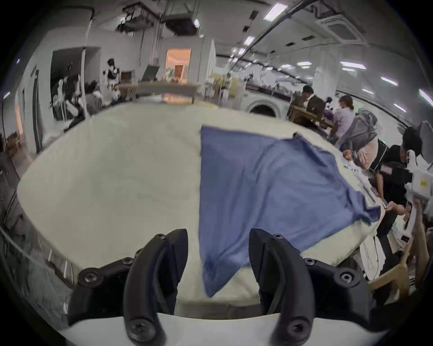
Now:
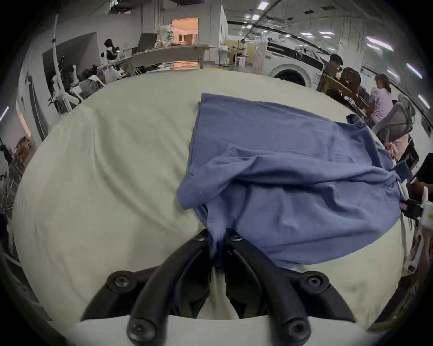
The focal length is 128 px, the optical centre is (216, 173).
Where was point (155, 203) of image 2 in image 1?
[192, 160]
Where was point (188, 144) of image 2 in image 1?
[201, 145]
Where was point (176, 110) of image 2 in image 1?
[190, 132]
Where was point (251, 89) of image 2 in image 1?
[229, 123]
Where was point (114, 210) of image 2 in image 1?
[173, 162]
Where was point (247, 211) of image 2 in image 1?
[225, 164]
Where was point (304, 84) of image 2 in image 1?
[274, 115]
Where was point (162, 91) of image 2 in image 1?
[176, 120]
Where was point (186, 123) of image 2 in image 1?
[197, 138]
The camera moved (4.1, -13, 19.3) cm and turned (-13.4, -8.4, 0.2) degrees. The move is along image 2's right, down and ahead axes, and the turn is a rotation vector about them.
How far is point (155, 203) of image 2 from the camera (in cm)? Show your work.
In image 1: (192, 160)
Lens distortion: too large to triangulate
Estimated depth ≈ 10.5 cm
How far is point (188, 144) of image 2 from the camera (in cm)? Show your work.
In image 1: (201, 145)
Lens distortion: small
Without the rotation = (201, 145) rotated by (13.4, 8.4, -0.2) degrees = (219, 112)
Shift in y = 112 - 144 = -32 px
Pixels from centre = 112 - 173 = -61 px
Depth = (focal length · move down - pixels from centre · move ahead) / shift = (128 · (-13) - (-61) · 19.3) / (-32) = (-1664 - (-1177.3)) / (-32) = -486.7 / (-32) = 15.2 cm
